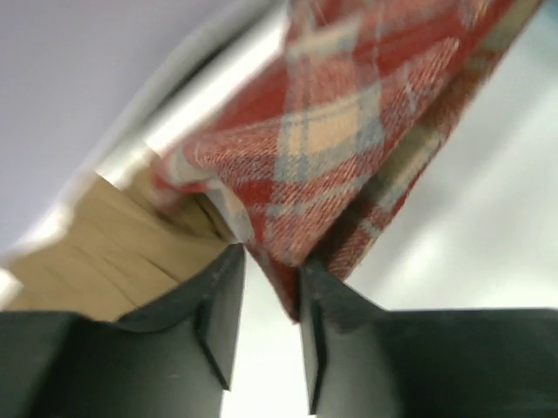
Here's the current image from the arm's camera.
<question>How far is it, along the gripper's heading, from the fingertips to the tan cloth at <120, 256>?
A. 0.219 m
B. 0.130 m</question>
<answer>B</answer>
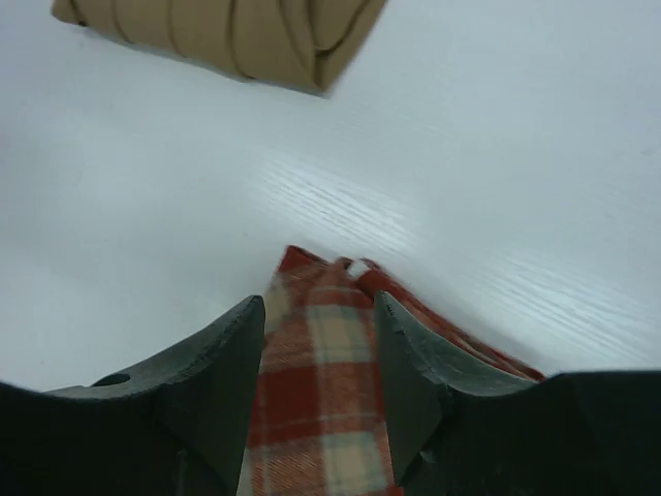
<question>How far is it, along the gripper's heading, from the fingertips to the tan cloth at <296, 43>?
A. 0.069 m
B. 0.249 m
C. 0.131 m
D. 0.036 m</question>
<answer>B</answer>
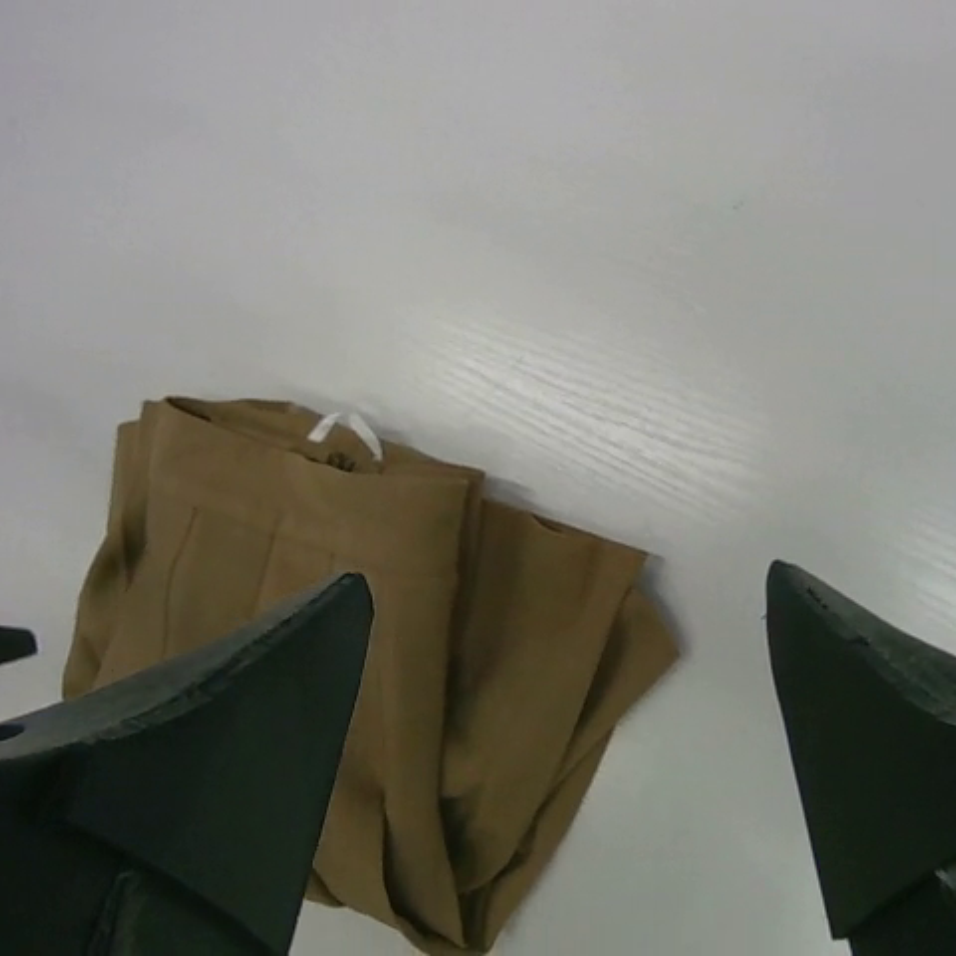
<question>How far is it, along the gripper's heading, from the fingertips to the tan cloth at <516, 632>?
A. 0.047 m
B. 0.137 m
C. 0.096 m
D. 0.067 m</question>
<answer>C</answer>
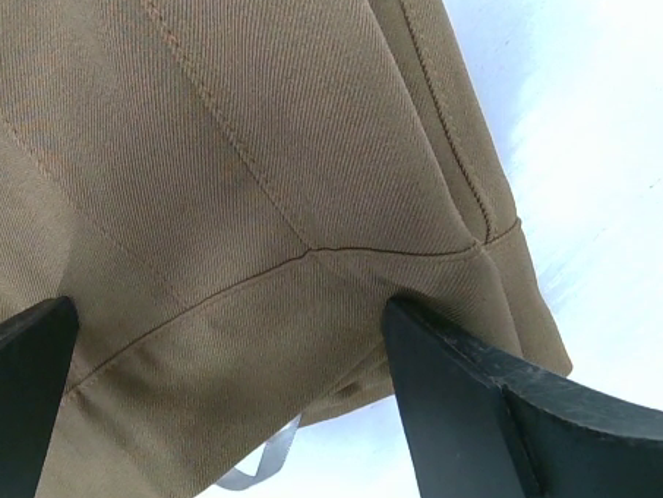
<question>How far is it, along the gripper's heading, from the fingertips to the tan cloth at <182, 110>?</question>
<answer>0.016 m.</answer>
